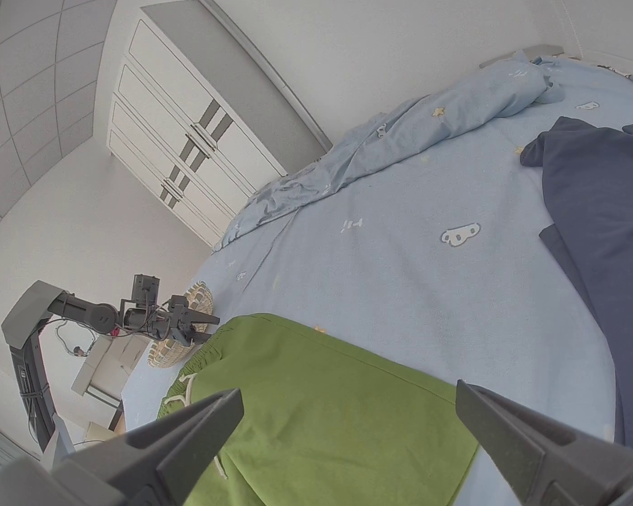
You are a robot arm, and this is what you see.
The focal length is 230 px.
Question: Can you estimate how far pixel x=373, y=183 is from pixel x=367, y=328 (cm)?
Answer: 39.1 cm

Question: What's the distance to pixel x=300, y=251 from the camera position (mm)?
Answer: 534 mm

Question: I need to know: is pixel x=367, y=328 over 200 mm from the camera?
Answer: Yes

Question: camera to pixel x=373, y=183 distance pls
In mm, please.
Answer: 544 mm

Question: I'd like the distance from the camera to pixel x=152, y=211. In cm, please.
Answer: 230.8 cm

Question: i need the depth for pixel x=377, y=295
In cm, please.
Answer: 28.3 cm

